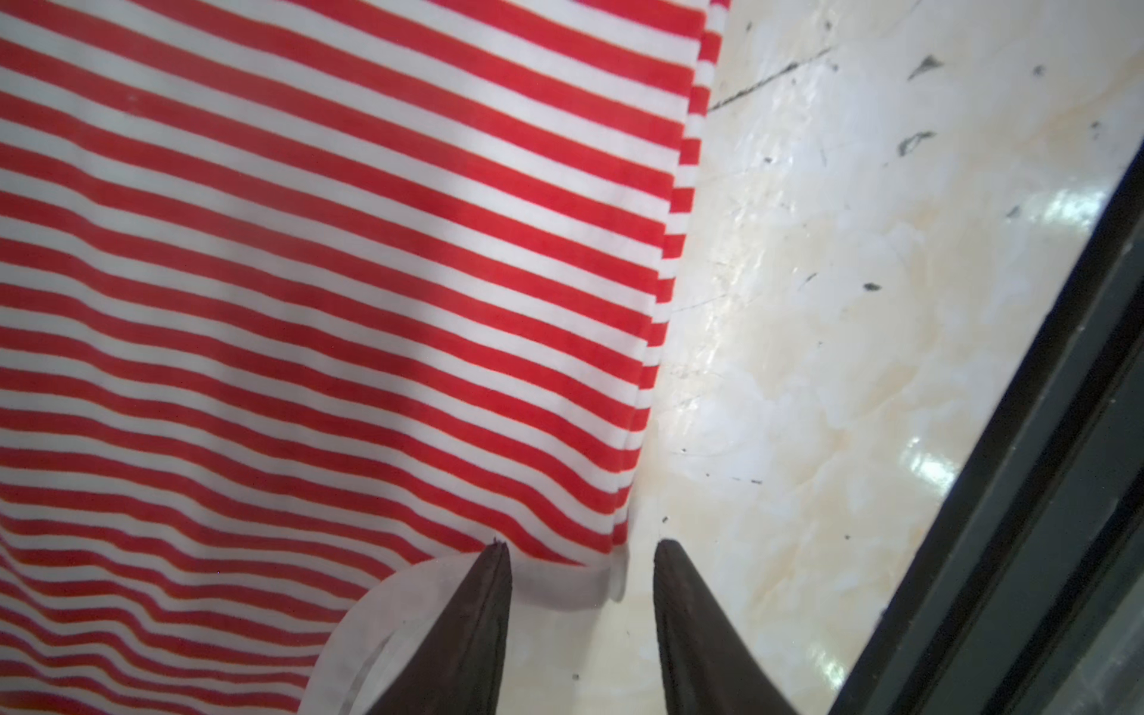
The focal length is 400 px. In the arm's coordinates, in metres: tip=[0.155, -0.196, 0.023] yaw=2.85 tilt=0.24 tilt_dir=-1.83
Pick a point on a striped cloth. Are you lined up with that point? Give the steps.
Striped cloth: at (343, 214)
Going straight down, the gripper lands at: (572, 531)
Offset right in the picture ≈ -0.052 m
Offset up in the picture ≈ 0.077 m
Picture right, in the arm's axes = (cos(yaw), sin(yaw)) = (cos(2.85), sin(2.85)) = (-0.958, 0.287)
Picture up, in the arm's axes = (-sin(yaw), cos(yaw)) = (-0.287, -0.958)
Move = offset right * picture right + offset up * picture up = -0.052 * (-0.958, 0.287) + 0.077 * (-0.287, -0.958) = (0.028, -0.089) m
Target = tip + move = (0.155, -0.196) + (0.028, -0.089) = (0.183, -0.285) m
Length of the move = sqrt(0.028^2 + (-0.089)^2) = 0.093 m
Lined up (within 0.02 m)? 0.093 >= 0.02, so no
